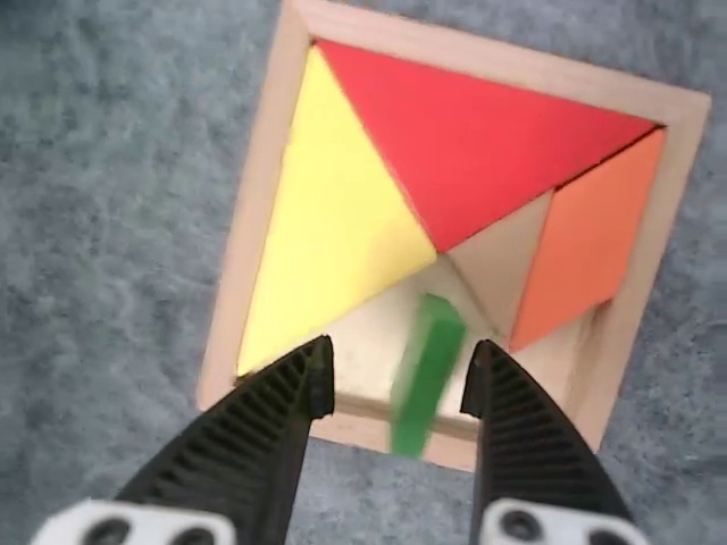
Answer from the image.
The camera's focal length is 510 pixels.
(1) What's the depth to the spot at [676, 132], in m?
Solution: 0.143 m.
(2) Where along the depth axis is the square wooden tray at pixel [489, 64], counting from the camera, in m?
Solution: 0.143 m.
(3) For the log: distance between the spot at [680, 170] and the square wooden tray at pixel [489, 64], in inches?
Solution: 2.4 in.
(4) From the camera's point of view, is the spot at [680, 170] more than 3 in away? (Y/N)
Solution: Y.
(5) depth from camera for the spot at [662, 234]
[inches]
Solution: 5.8 in.
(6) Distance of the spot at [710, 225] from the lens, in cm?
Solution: 15.5 cm.
